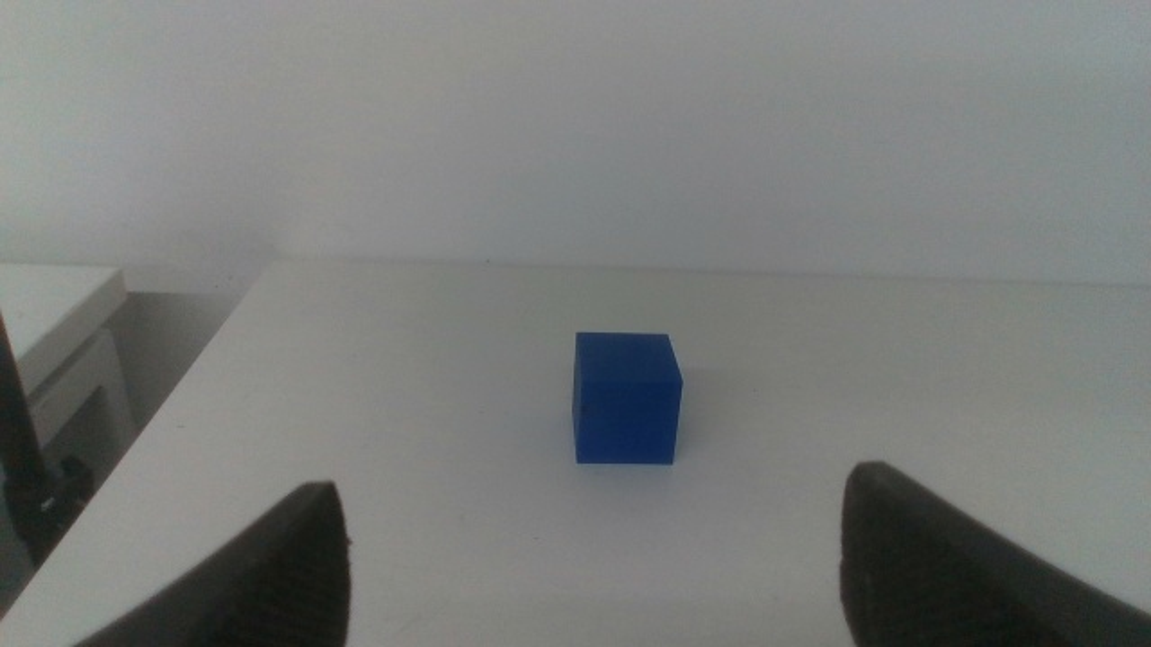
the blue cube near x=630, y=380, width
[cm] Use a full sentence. The blue cube near x=630, y=380 is roughly 5.0 cm across.
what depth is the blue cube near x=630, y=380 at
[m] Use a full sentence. The blue cube near x=630, y=380 sits 0.388 m from the camera.
